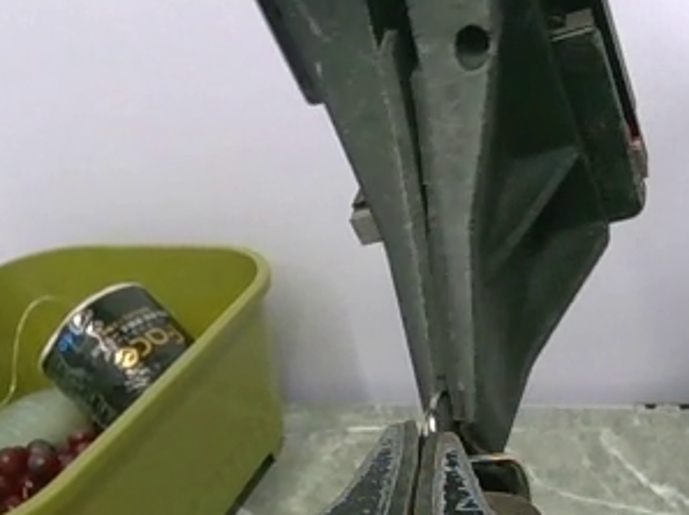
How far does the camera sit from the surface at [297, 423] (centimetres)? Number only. 82.0
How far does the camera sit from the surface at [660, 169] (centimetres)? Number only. 71.0
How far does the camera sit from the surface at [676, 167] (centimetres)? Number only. 70.6
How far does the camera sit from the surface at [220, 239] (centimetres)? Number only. 86.0
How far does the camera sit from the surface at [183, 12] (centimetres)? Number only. 78.0
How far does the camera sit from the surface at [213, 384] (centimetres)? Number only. 65.6
